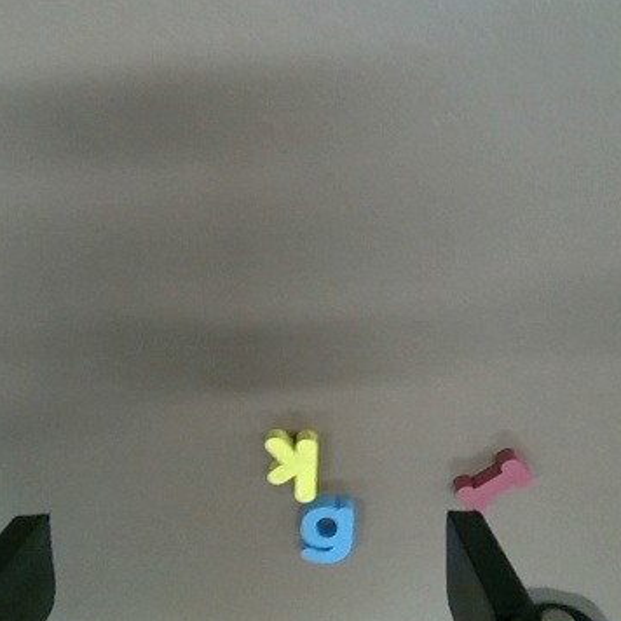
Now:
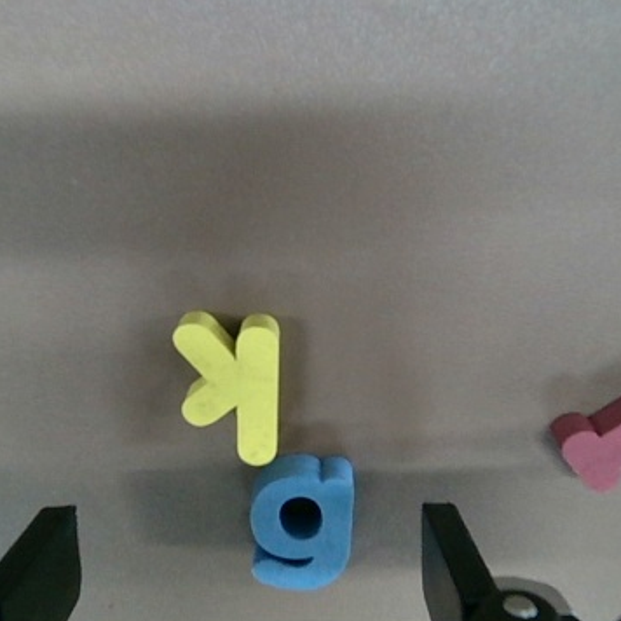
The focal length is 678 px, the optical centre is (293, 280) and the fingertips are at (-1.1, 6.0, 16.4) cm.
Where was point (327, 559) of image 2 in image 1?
[339, 547]
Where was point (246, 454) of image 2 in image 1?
[299, 497]
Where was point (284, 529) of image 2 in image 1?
[318, 533]
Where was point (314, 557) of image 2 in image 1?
[333, 546]
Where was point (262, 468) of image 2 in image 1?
[307, 503]
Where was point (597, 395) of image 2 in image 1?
[475, 467]
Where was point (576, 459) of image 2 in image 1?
[463, 499]
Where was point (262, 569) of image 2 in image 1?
[306, 553]
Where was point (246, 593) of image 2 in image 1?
[296, 565]
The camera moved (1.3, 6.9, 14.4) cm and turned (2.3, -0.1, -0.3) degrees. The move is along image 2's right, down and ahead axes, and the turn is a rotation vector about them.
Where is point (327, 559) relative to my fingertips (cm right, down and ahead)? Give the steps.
Same point in image 1: (339, 547)
Lens distortion: small, but there's too little parallax to triangulate reliably
Estimated depth: about 15.6 cm
Right of the camera = (x - centre x) * depth / focal length = (327 - 293) * 15.6 / 678 = 0.8 cm
Down from the camera = (y - centre y) * depth / focal length = (559 - 280) * 15.6 / 678 = 6.4 cm
From the fingertips = (right, down, depth) - fingertips = (0.8, 6.4, 15.6) - (-1.1, 6.0, 16.4) = (1.9, 0.4, -0.8) cm
Between the fingers? yes
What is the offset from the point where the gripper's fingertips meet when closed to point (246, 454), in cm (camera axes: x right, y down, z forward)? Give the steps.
Same point in image 1: (299, 497)
Lens distortion: small
Without the rotation = (299, 497) rotated by (-2.3, 0.1, 0.3) degrees = (299, 527)
Parallax in y = 527 - 454 = 73 px
Pixels from centre = 527 - 280 = 247 px
Depth = (focal length * move down - pixels from centre * move ahead) / parallax = (678 * 6.9 - 247 * 14.4) / 73 = (4678.2 - 3556.8) / 73 = 1121.4 / 73 = 15.4 cm
Right of the camera = (x - centre x) * depth / focal length = (246 - 293) * 15.4 / 678 = -1.1 cm
Down from the camera = (y - centre y) * depth / focal length = (454 - 280) * 15.4 / 678 = 4.0 cm
From the fingertips = (right, down, depth) - fingertips = (-1.1, 4.0, 15.4) - (-1.1, 6.0, 16.4) = (0.0, -2.0, -1.0) cm
Between the fingers? no
